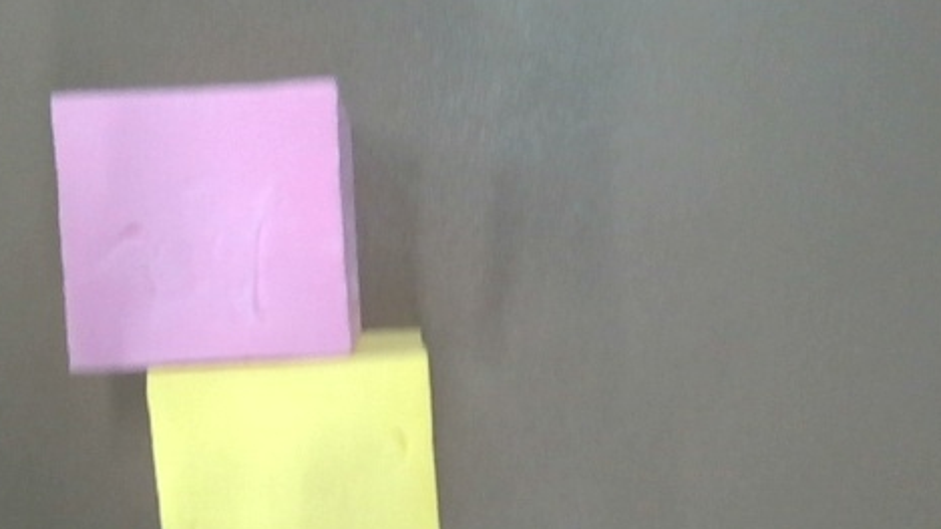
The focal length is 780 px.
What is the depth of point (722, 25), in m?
0.213
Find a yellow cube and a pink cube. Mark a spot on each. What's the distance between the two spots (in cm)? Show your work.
Yellow cube: pixel (298, 485), depth ≈ 17.4 cm
Pink cube: pixel (210, 224), depth ≈ 16.8 cm
Difference across the image ≈ 6.0 cm
Depth difference = 17.4 − 16.8 = 0.6 cm
Straight-line distance = √(difference across the image² + depth difference²) = √(6.0² + 0.6²) = 6.0 cm
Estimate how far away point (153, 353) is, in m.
0.171
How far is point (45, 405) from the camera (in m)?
0.234
